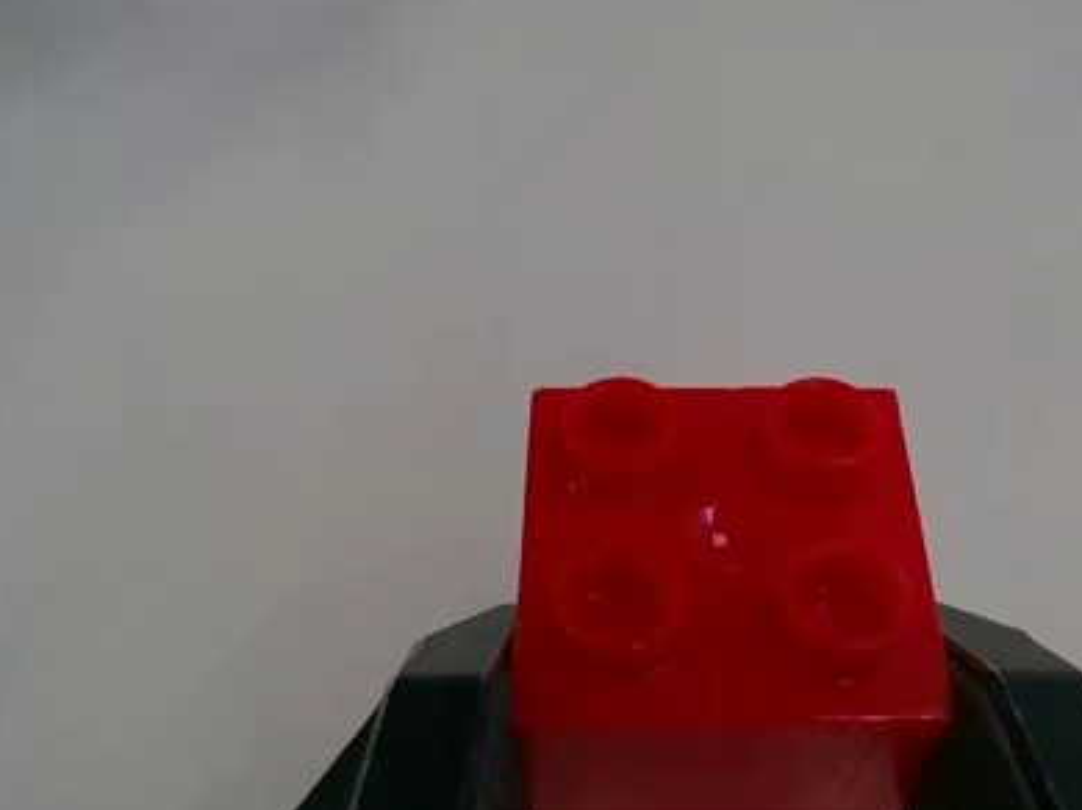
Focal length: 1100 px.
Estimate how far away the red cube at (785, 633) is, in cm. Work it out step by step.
Actual size ≈ 3.0 cm
Edge pixels: (517, 633), (939, 633)
Size in the image = 939 - 517 = 422 px
Depth = focal length · actual size / size in the image = 1100 · 3.0 / 422 = 7.8 cm
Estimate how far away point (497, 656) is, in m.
0.078
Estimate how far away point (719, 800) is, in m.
0.086
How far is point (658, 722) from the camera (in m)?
0.076
